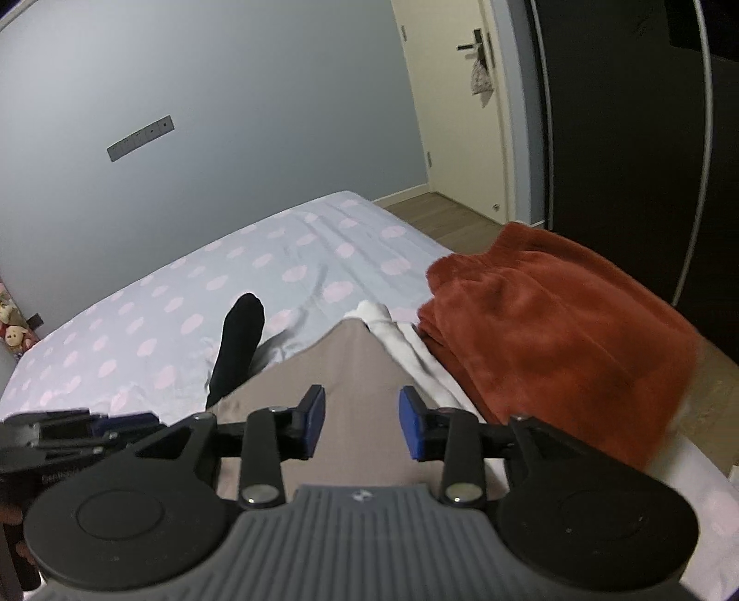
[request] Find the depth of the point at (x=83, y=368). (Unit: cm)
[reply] 74.3 centimeters.
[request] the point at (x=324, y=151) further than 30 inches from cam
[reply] Yes.
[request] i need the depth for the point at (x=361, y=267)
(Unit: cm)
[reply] 81.1 centimeters.
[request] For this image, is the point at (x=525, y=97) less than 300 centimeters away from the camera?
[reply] Yes.
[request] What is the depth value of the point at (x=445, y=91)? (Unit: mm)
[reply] 1553 millimeters.
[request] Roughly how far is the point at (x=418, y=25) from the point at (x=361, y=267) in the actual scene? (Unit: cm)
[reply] 158.7 centimeters.
